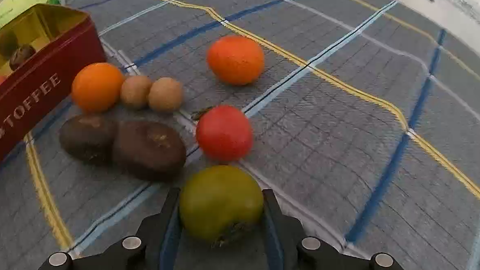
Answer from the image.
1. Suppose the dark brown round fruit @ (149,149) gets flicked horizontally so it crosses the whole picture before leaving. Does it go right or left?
Right
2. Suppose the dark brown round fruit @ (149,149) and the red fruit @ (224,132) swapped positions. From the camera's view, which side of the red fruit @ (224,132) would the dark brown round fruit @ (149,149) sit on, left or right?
Right
